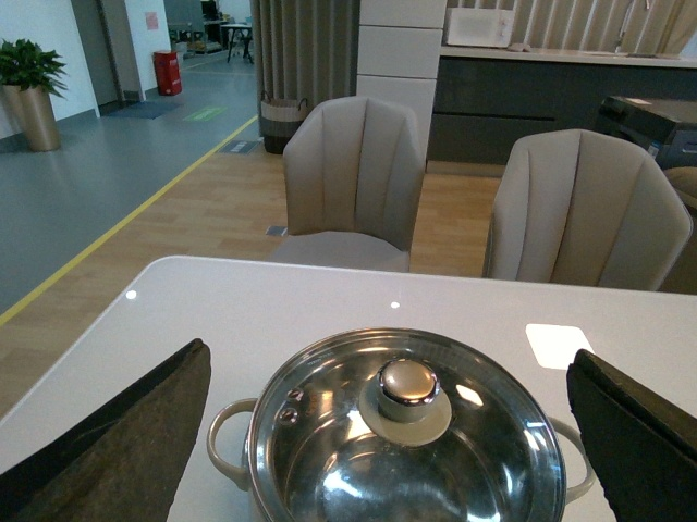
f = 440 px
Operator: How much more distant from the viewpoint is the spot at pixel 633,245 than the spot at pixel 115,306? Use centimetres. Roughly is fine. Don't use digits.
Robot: forty-two centimetres
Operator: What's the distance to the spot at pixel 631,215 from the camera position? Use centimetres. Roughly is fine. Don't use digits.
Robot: one hundred thirteen centimetres
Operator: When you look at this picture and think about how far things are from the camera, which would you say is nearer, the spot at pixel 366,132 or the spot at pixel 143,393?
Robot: the spot at pixel 143,393
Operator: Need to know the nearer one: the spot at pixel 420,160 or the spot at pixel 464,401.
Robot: the spot at pixel 464,401
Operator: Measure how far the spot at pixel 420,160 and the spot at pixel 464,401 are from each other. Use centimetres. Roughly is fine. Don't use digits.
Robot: one hundred ten centimetres
